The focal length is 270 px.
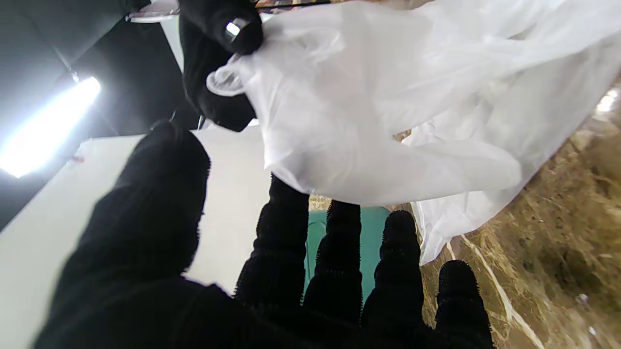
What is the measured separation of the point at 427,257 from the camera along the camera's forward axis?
22.6 cm

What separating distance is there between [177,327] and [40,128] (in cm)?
271.5

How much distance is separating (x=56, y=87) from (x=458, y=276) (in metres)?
3.015

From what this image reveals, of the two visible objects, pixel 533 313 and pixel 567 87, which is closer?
pixel 567 87

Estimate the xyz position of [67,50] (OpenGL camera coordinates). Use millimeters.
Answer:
(-2084, 1082, -2198)

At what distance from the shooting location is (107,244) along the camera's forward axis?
0.175 feet

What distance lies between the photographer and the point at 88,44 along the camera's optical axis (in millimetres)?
2353

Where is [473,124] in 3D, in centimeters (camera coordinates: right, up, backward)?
(9.8, 3.3, -16.2)

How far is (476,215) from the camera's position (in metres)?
0.167

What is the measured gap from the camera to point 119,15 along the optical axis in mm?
2645

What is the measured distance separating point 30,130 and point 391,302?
270.7 centimetres

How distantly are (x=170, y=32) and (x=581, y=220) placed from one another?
3.885 metres

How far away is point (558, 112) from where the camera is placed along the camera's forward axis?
106mm

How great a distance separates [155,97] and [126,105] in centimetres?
34.8

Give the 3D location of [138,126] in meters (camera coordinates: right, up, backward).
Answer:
(-1.825, 0.541, -2.733)

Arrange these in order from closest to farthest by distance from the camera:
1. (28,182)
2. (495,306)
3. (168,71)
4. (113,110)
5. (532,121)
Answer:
(532,121)
(495,306)
(28,182)
(113,110)
(168,71)

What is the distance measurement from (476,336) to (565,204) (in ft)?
0.220

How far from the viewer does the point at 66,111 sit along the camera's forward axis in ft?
6.719

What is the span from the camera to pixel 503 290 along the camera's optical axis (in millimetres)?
154

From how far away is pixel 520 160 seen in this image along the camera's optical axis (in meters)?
0.126

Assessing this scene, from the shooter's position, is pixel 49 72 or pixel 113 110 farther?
pixel 113 110

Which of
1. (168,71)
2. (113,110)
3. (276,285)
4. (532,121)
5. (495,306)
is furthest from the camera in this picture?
(168,71)

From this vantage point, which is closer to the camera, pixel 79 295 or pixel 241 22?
pixel 79 295
